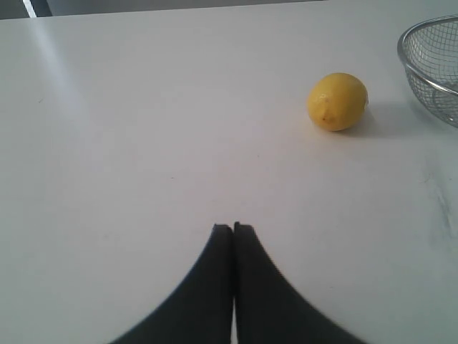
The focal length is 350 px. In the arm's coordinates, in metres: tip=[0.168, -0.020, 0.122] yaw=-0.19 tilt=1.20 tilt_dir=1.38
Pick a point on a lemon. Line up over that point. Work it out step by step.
Lemon: at (337, 101)
Going straight down, the gripper lands: below the image
Offset right in the image ≈ 0.102 m
Offset up in the image ≈ 0.217 m
Image right, in the arm's axes = (cos(yaw), sin(yaw)) = (cos(-0.19), sin(-0.19)) = (0.982, -0.189)
Image up, in the arm's axes = (-sin(yaw), cos(yaw)) = (0.189, 0.982)
Move = offset right * image right + offset up * image up = 0.102 * (0.982, -0.189) + 0.217 * (0.189, 0.982) = (0.141, 0.194) m
Target = tip + move = (0.168, -0.020) + (0.141, 0.194) = (0.309, 0.174) m
Length of the move = sqrt(0.141^2 + 0.194^2) = 0.240 m
Lined up already (within 0.02 m)? 0.240 >= 0.02, so no
